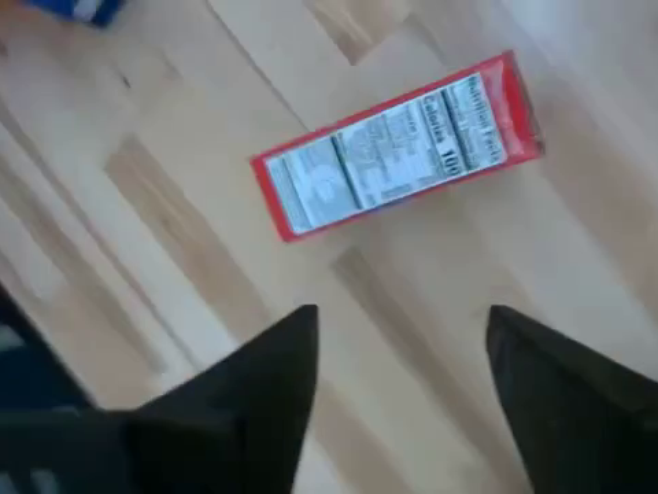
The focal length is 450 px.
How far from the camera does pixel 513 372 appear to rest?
0.291ft

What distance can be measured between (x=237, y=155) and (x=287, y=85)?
52 mm

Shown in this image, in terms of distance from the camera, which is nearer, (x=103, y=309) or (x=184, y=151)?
(x=184, y=151)

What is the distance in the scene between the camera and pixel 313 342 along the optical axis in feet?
0.31

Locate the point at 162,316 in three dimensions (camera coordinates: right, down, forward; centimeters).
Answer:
(-11.5, 4.8, 31.4)

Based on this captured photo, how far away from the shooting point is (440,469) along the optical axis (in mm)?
268

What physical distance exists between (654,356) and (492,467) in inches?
4.38

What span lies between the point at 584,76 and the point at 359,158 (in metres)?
0.12

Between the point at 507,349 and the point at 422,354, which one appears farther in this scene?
the point at 422,354

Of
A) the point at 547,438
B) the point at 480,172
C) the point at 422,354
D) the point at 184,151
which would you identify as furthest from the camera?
the point at 184,151

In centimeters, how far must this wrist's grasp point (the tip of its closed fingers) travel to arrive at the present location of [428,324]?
15.5

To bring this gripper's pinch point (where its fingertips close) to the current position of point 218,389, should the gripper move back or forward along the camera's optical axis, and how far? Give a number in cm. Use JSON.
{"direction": "back", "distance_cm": 4.4}

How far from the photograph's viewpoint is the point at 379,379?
27.1 centimetres

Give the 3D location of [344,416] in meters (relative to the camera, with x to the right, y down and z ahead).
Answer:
(0.011, 0.109, 0.283)

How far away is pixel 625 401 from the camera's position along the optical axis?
0.192 ft

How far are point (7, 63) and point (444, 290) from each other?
332 mm

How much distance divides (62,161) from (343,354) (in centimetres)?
23.5

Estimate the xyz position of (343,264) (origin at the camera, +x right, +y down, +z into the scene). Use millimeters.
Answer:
(9, 10, 266)

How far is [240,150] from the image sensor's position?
27.4 cm

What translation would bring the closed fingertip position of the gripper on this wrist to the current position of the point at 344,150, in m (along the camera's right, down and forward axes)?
(-0.011, -0.059, 0.076)

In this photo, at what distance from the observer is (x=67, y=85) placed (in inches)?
12.08

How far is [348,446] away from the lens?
0.29 m

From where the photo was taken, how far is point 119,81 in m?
0.29

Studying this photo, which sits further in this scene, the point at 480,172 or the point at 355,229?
the point at 355,229

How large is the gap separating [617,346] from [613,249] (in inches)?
2.08

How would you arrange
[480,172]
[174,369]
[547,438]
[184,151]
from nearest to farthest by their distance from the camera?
[547,438] → [480,172] → [184,151] → [174,369]

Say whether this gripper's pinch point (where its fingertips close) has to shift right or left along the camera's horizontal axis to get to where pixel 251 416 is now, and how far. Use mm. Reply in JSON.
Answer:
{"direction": "left", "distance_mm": 29}
